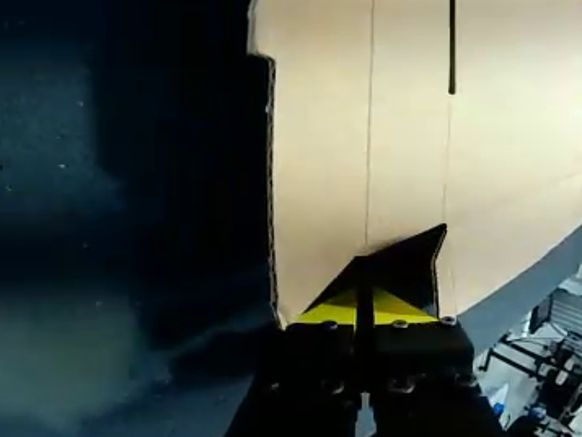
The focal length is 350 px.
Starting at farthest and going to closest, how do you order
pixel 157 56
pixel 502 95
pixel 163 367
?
pixel 502 95, pixel 163 367, pixel 157 56

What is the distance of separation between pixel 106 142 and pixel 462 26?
0.115m

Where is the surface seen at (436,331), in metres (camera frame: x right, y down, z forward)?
(0.035, 0.030, 0.078)

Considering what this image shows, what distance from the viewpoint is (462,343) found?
0.073 m

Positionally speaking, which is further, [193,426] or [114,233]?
[193,426]

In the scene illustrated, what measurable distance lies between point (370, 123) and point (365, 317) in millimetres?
53

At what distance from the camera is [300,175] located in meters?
0.082

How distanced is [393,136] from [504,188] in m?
0.076

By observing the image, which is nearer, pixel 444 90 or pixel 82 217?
pixel 82 217

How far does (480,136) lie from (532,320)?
1.849 metres

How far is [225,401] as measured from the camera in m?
0.095

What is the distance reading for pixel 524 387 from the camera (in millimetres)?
3079

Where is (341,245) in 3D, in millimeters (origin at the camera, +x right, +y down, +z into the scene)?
(13, 7, 92)

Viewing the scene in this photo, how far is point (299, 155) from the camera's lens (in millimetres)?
80

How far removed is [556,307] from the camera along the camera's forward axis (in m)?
1.452

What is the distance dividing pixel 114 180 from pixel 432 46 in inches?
3.81

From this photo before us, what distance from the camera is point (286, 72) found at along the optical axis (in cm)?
7.3

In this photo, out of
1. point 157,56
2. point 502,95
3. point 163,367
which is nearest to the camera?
point 157,56

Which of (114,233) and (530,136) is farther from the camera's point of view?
(530,136)

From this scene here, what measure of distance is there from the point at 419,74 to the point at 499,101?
52mm

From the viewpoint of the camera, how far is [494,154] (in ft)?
0.399

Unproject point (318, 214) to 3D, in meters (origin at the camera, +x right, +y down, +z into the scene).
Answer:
(0.007, -0.001, 0.087)

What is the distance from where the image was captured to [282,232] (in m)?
0.085
